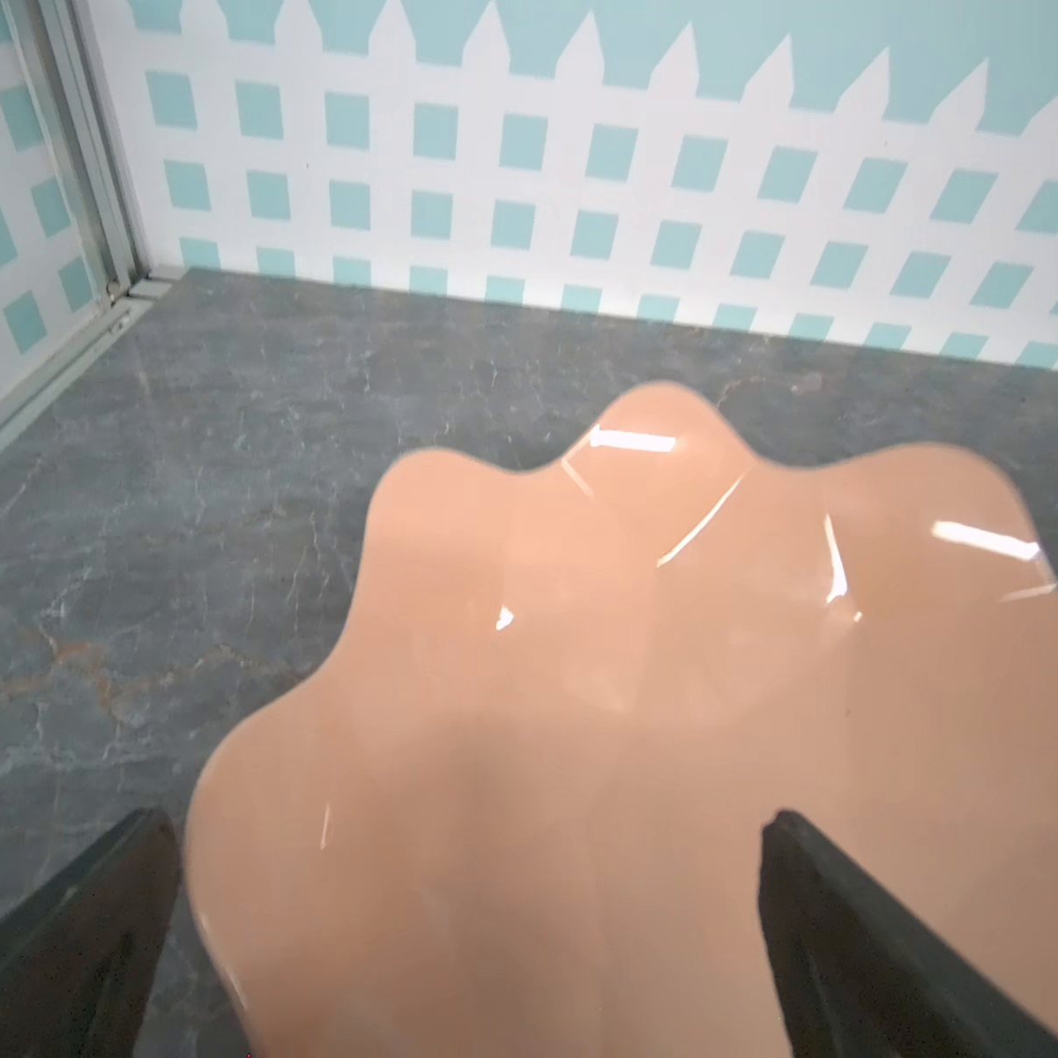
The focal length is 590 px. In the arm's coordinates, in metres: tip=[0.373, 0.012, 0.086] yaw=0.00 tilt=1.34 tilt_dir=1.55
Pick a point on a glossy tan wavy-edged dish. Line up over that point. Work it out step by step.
Glossy tan wavy-edged dish: at (657, 686)
Where the gripper would land: (428, 988)
Gap right in the image ≈ 0.077 m
Gap up in the image ≈ 0.080 m
Image right, in the arm's axes = (cos(yaw), sin(yaw)) = (cos(0.00), sin(0.00)) = (1.000, 0.000)
Image up, in the arm's axes = (-sin(yaw), cos(yaw)) = (0.000, 1.000)
Move = gap right × image right + gap up × image up = 0.077 × (1.000, 0.000) + 0.080 × (0.000, 1.000) = (0.077, 0.080) m
New position = tip + move = (0.373, 0.012) + (0.077, 0.080) = (0.450, 0.092) m
Length of the move = √(0.077² + 0.080²) = 0.111 m
Already lined up (within 0.02 m)? 0.111 ≥ 0.02, so no
